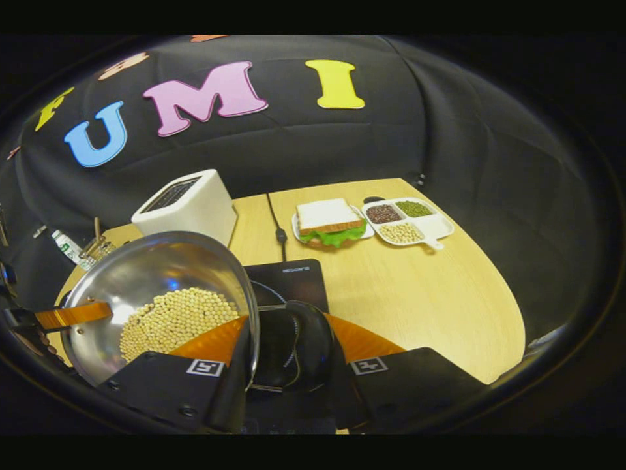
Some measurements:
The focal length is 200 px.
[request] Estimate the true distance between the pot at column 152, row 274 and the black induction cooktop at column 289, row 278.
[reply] 18.1 centimetres.
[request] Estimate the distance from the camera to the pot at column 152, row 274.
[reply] 17.9 centimetres.
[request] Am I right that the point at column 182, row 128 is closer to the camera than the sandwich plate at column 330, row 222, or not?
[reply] Nope.
